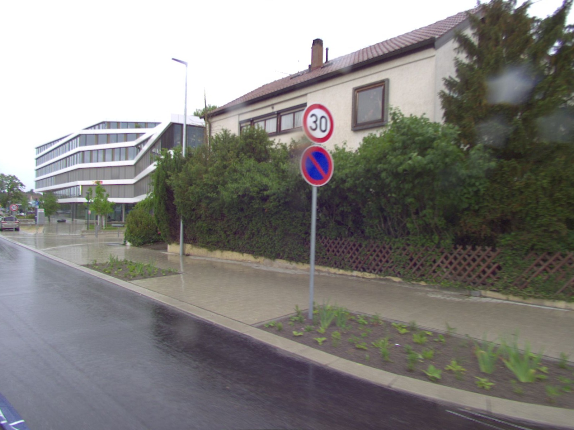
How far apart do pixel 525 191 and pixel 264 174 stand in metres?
6.46

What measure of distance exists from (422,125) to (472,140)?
1.10 meters

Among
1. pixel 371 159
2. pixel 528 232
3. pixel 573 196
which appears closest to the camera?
pixel 573 196

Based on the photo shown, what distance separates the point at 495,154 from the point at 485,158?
124cm

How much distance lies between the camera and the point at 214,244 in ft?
43.8

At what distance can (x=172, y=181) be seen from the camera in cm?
1392

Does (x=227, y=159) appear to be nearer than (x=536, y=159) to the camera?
No

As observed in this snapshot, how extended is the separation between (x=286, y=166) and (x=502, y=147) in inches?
172

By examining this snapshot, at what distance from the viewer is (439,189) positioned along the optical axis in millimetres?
6979

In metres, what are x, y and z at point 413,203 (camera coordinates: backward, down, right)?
(-7.45, -0.23, 2.57)

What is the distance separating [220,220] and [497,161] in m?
8.76

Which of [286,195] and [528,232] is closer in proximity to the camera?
[528,232]

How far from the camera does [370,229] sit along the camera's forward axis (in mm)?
8400

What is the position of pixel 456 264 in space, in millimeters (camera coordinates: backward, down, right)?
(-7173, 942, 3312)

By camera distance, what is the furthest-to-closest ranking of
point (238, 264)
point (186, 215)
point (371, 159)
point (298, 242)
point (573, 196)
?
point (186, 215) > point (238, 264) > point (298, 242) > point (371, 159) > point (573, 196)

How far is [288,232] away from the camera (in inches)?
405

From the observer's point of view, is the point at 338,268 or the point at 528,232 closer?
the point at 528,232

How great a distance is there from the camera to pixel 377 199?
26.4 feet

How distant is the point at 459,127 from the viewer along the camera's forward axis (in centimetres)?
644

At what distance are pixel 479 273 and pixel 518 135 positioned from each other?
248cm

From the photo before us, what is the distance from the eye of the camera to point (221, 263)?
1206 centimetres

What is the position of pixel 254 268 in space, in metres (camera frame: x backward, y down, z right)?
(-11.27, 1.65, -1.04)

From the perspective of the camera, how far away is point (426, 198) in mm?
7294
